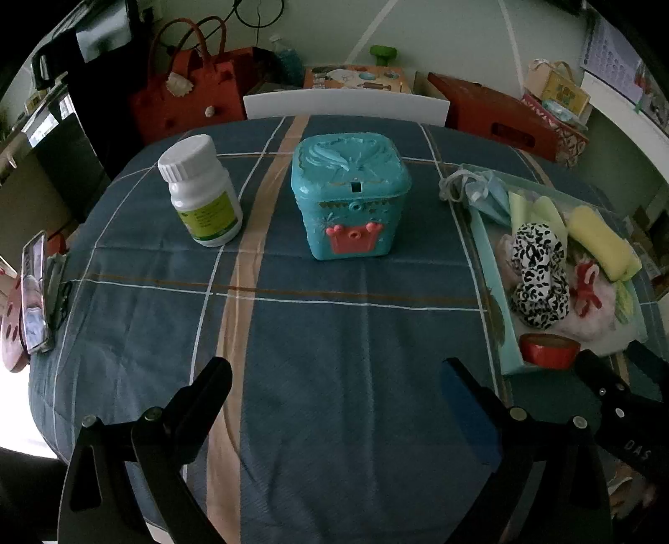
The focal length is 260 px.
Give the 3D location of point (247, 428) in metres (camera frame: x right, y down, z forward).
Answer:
(-0.059, 0.096, 0.152)

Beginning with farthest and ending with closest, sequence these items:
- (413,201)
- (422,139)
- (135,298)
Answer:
(422,139)
(413,201)
(135,298)

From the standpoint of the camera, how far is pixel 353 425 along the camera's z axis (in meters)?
0.15

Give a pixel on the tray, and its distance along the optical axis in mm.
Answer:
(512, 355), 151 mm

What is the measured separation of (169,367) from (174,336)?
27mm

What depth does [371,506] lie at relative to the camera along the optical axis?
0.406ft

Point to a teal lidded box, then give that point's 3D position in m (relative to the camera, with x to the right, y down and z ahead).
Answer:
[349, 192], at (0.010, -0.059, 0.151)

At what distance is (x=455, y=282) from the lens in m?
0.21

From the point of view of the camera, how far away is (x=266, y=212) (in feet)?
0.82

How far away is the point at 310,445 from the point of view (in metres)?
0.15

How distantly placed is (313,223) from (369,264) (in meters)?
0.07

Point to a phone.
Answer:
(34, 293)

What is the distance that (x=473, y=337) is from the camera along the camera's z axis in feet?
0.60

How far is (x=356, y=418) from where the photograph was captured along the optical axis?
0.513 feet

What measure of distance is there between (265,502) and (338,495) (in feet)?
0.16

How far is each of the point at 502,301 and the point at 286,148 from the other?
0.32 meters

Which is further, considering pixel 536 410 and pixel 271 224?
pixel 271 224

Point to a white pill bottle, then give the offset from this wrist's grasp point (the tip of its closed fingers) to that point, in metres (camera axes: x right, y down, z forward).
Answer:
(201, 190), offset (-0.105, -0.113, 0.046)

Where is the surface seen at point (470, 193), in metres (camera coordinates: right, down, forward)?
(0.127, -0.088, 0.203)

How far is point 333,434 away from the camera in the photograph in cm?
15.1

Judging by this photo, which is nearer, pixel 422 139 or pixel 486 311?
pixel 486 311
